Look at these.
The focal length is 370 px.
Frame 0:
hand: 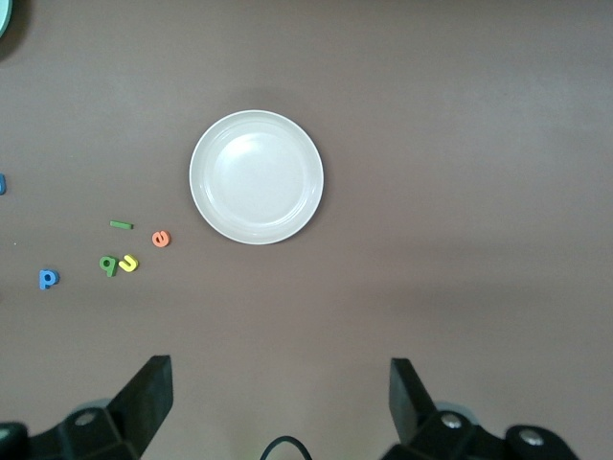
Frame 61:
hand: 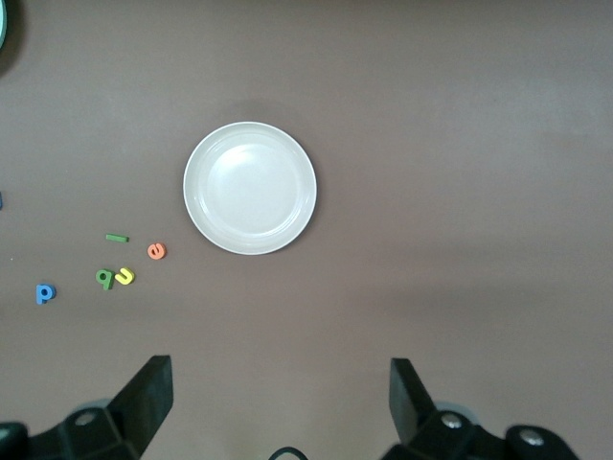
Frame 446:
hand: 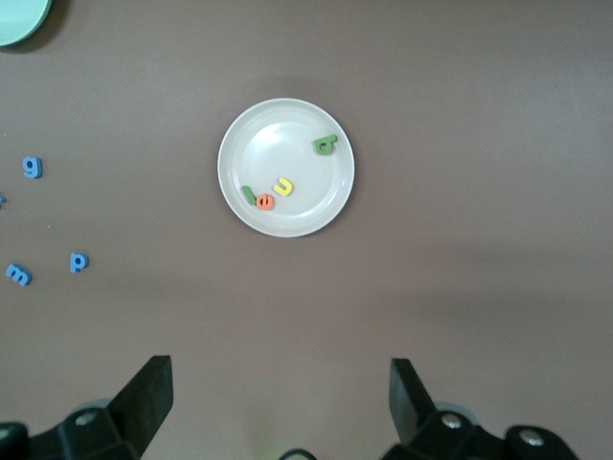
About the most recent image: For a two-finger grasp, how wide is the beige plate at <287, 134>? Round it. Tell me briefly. Roughly 20 cm.
